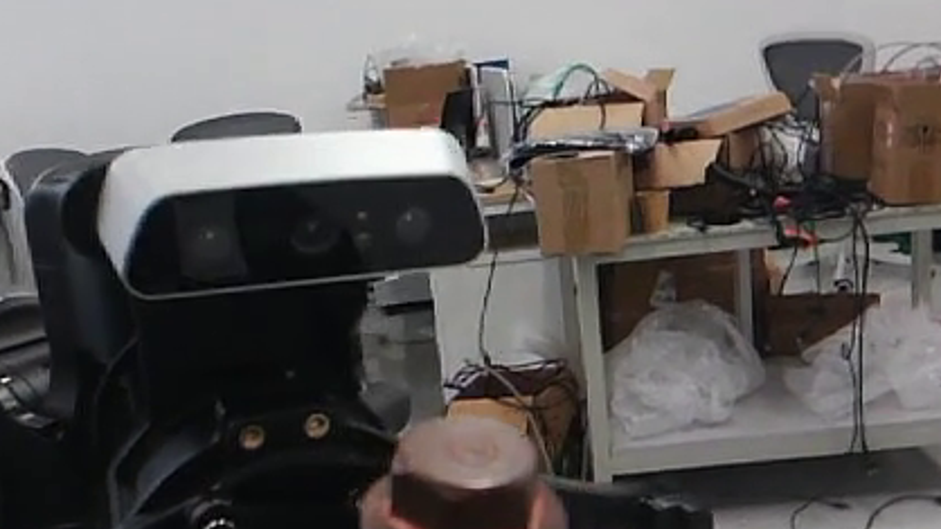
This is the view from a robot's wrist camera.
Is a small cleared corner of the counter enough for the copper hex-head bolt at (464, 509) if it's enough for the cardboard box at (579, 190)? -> yes
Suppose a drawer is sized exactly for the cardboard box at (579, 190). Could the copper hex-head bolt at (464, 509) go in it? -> yes
